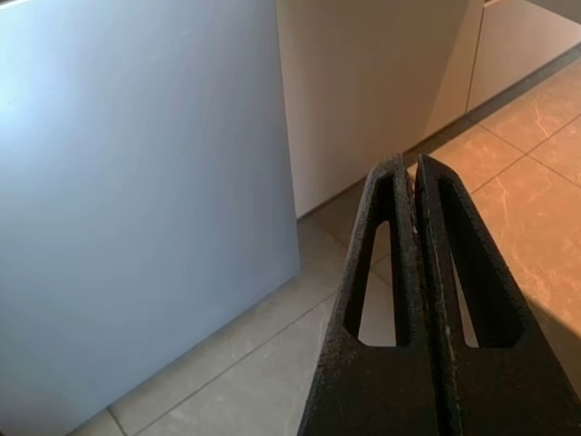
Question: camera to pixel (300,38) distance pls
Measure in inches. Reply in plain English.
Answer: About 38.6 inches.

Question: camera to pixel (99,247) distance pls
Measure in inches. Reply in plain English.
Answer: About 35.2 inches.

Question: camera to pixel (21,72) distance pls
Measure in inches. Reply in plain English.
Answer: About 26.6 inches.

